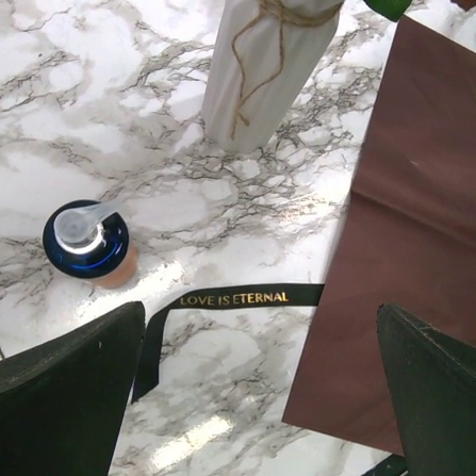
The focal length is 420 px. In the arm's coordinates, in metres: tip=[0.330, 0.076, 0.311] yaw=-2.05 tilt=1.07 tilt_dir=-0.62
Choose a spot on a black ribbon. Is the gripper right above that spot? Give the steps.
Black ribbon: pixel (258, 295)
Going straight down, the gripper lands at: (200, 328)
Offset right in the image: about 0.061 m
Offset up in the image: about 0.035 m
Image right, in the arm's axes = (cos(yaw), sin(yaw)) = (cos(-2.05), sin(-2.05)) = (-0.461, -0.887)
Image up, in the arm's axes = (-sin(yaw), cos(yaw)) = (0.887, -0.461)
Move = offset right * image right + offset up * image up = 0.061 * (-0.461, -0.887) + 0.035 * (0.887, -0.461) = (0.003, -0.070) m
Target = tip + move = (0.330, 0.076) + (0.003, -0.070) = (0.333, 0.006) m
Distance to move = sqrt(0.003^2 + (-0.070)^2) = 0.070 m
Lined up (within 0.02 m)? 0.070 >= 0.02, so no
